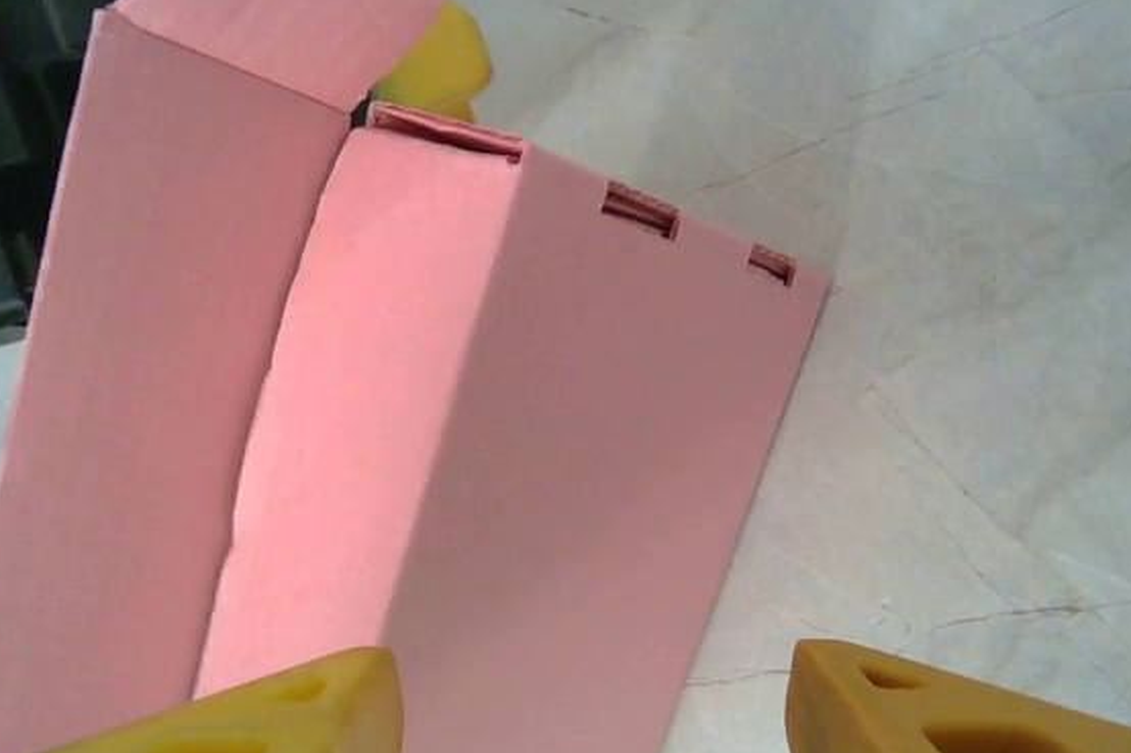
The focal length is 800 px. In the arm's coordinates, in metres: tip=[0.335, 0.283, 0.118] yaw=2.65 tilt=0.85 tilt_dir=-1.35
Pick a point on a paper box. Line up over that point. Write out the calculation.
Paper box: at (409, 384)
Spot straight below the gripper: (874, 599)
Gap right in the picture ≈ -0.032 m
Gap up in the picture ≈ 0.038 m
Picture right, in the arm's axes = (cos(yaw), sin(yaw)) = (cos(2.65), sin(2.65)) = (-0.882, 0.472)
Picture up, in the arm's axes = (-sin(yaw), cos(yaw)) = (-0.472, -0.882)
Move = gap right × picture right + gap up × picture up = -0.032 × (-0.882, 0.472) + 0.038 × (-0.472, -0.882) = (0.010, -0.049) m
Goal = tip + move = (0.335, 0.283) + (0.010, -0.049) = (0.345, 0.234) m
Distance to move = √(0.010² + (-0.049)²) = 0.050 m
Lined up before moving (within 0.02 m)? 0.050 ≥ 0.02, so no
